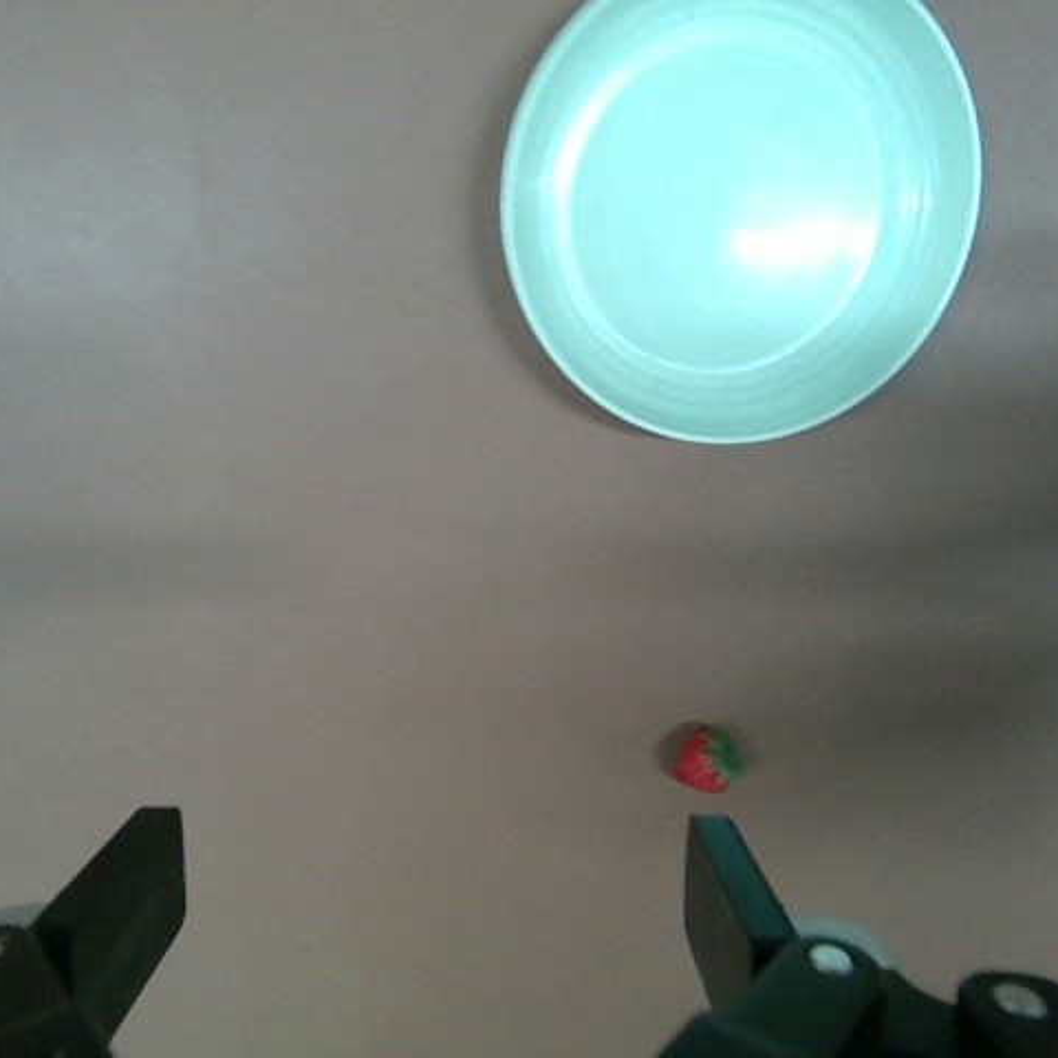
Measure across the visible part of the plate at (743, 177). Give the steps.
Actual size ≈ 19.8 cm
Opposite edges: (501, 221), (975, 221)
Size in the image = 975 − 501 = 474 px
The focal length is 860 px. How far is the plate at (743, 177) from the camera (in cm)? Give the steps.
Distance = focal length × actual size ÷ size in the image = 860 × 19.8 ÷ 474 = 35.9 cm
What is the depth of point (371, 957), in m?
0.484
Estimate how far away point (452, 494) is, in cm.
41.0
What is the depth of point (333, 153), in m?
0.368
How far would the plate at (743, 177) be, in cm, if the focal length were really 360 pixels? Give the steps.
Distance = focal length × actual size ÷ size in the image = 360 × 19.8 ÷ 474 = 15.0 cm
